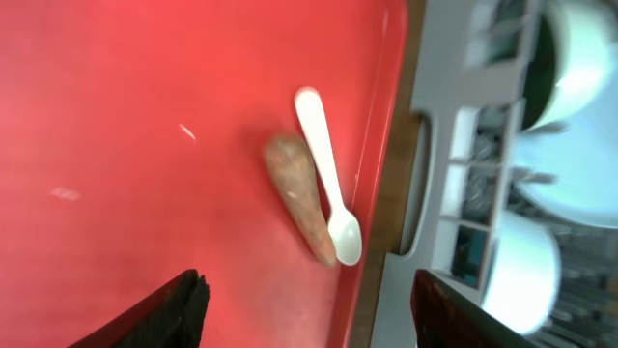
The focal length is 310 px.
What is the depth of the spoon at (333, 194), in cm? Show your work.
True size ≈ 16.2 cm
Edges: (301, 88), (354, 263)
Size in the image = √((354 - 301)² + (263 - 88)²) = 183 px
Depth = focal length × true size / size in the image = 310 × 16.2 / 183 = 27.4 cm
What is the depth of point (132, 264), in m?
0.205
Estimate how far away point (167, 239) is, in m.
0.214
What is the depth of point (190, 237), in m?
0.222
